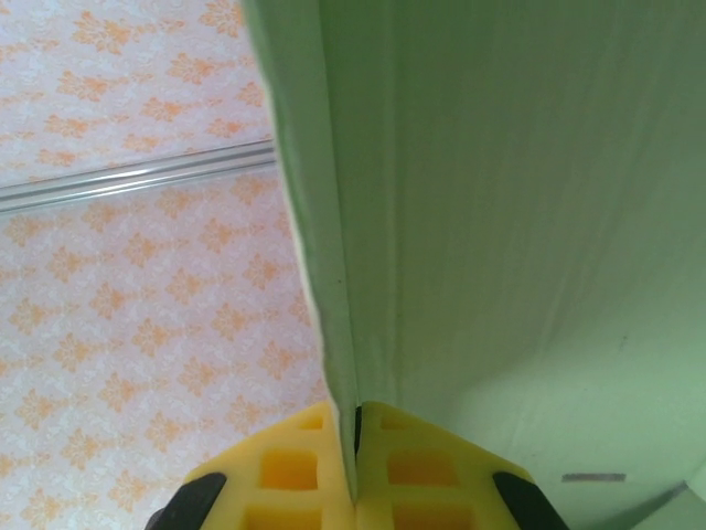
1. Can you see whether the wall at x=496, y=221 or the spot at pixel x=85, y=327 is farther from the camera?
spot at pixel x=85, y=327
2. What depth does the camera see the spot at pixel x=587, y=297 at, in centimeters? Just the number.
9.8
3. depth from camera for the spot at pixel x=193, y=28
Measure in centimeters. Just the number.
43.9
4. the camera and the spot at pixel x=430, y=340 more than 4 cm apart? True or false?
True
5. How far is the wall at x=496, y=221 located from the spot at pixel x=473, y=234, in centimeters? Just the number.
0.5
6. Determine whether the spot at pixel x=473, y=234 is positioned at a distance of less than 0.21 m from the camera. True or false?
True
